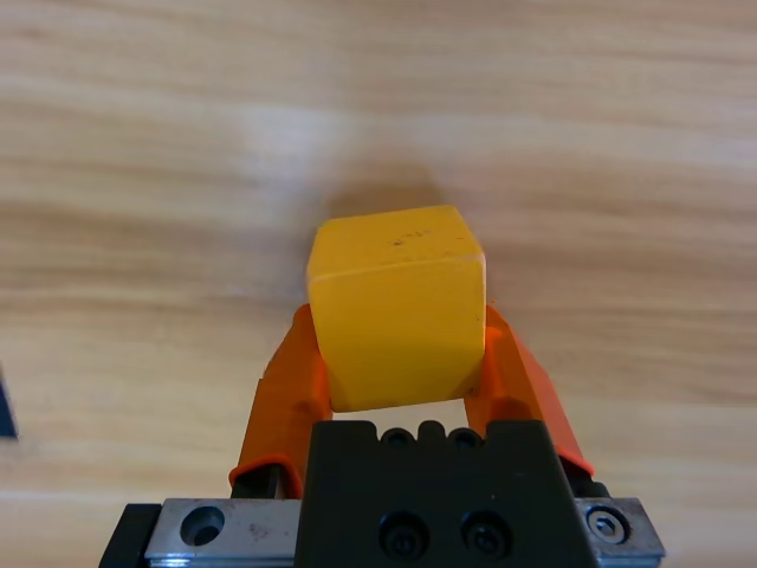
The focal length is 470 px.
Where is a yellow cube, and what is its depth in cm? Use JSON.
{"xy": [398, 277], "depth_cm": 11.0}
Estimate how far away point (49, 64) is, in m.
0.129
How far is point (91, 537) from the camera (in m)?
0.207
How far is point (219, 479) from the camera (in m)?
0.195
